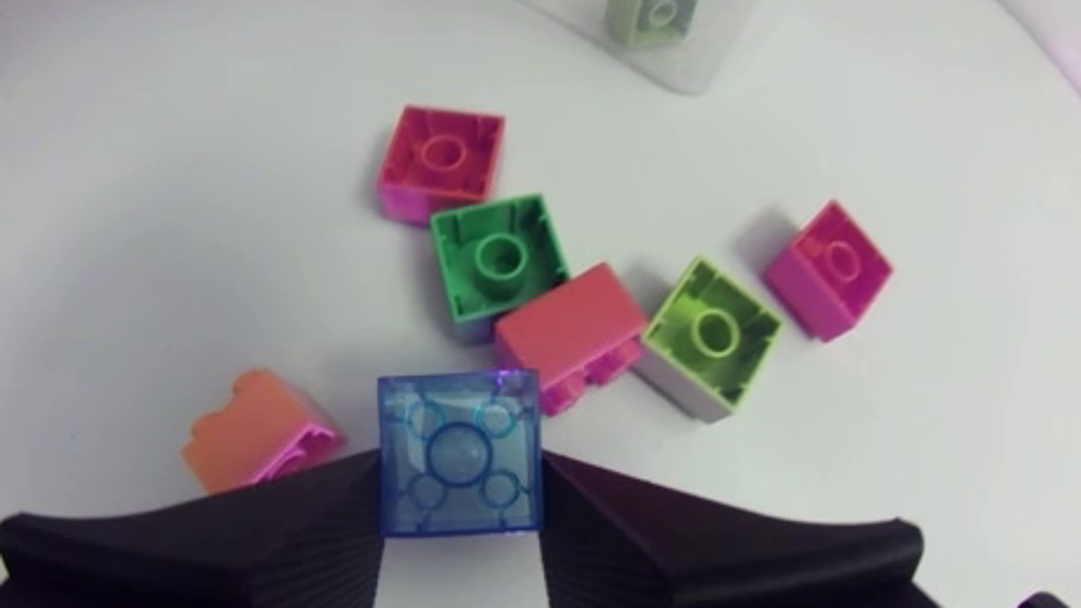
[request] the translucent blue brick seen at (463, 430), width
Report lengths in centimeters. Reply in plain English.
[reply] A grasp on the translucent blue brick seen at (463, 430) requires a jaw opening of about 3.0 cm.
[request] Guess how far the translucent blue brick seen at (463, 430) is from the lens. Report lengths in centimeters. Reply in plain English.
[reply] The translucent blue brick seen at (463, 430) sits 9.8 cm from the camera.
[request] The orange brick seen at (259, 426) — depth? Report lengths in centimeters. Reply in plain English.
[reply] Looking through the camera, the orange brick seen at (259, 426) is about 11.5 cm away.
